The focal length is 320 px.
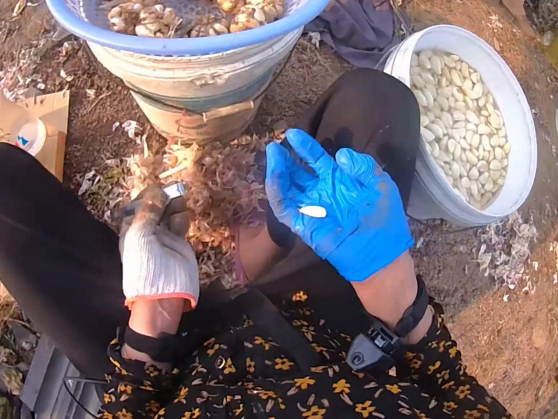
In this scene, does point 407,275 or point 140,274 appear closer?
point 407,275

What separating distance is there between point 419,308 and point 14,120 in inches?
30.48

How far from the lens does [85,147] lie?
2.025 feet

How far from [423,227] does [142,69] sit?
0.724 metres

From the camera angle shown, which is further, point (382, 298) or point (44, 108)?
point (44, 108)

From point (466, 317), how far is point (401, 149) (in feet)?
2.447

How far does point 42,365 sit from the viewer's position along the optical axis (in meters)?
0.471

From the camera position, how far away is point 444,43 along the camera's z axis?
434 mm

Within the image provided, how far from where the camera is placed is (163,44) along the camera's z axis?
0.228m

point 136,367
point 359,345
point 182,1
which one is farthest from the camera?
point 182,1

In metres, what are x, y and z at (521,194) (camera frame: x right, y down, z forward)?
(0.403, -0.016, 0.404)

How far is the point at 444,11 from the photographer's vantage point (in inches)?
35.22

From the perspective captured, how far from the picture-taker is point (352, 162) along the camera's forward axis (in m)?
0.257

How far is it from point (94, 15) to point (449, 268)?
958mm

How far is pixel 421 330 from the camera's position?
0.915 ft

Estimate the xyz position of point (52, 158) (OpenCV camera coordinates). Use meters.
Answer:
(-0.485, -0.104, 0.541)

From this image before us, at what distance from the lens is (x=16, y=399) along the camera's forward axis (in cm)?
44.7

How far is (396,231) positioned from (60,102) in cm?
74.9

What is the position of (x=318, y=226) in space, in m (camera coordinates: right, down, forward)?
(0.035, 0.015, 0.276)

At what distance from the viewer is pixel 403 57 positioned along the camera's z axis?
37.0 centimetres

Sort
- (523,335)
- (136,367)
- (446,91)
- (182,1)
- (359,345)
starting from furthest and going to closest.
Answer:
(523,335) > (446,91) > (182,1) > (136,367) > (359,345)

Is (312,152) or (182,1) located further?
(182,1)

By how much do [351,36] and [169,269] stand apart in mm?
723
